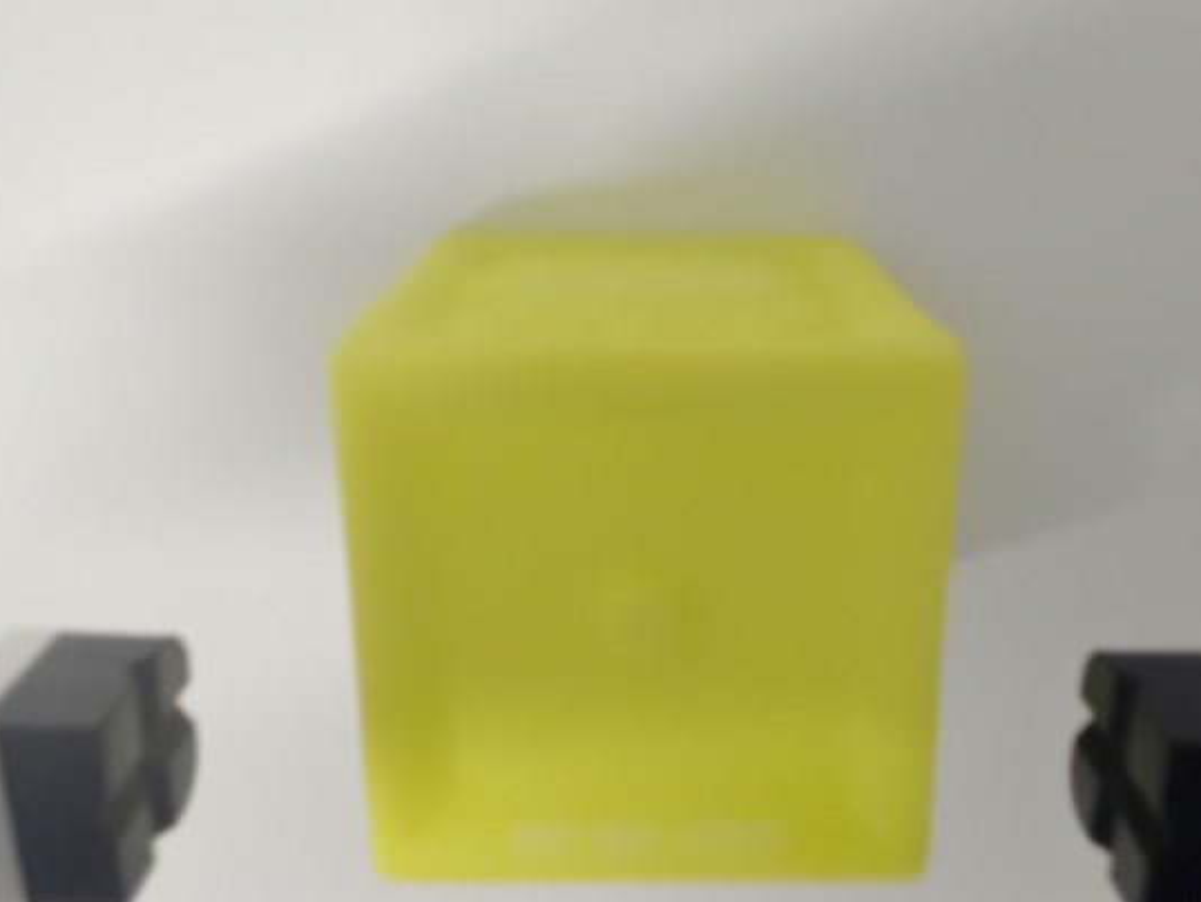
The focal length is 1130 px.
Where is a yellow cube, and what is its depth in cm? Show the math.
Location: (650, 463)
Opposite edges: (351, 555), (949, 555)
Size in the image = 949 - 351 = 598 px
Physical size ≈ 5.1 cm
Distance = focal length * physical size / size in the image = 1130 * 5.1 / 598 = 9.6 cm
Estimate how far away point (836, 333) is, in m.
0.097
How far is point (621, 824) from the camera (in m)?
0.105
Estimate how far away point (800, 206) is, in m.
0.142
